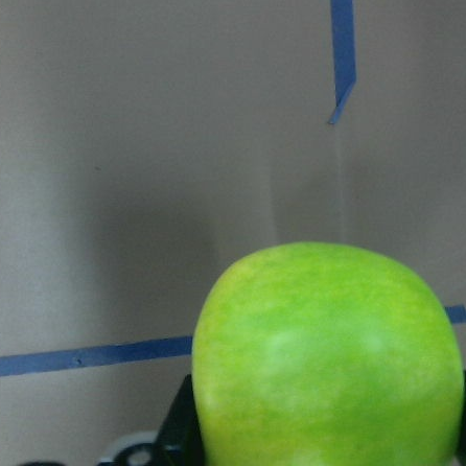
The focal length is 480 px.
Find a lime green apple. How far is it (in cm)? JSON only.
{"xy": [328, 360], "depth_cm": 12.0}
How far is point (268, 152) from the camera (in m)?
0.221
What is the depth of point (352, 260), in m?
0.147
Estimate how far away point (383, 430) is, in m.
0.117
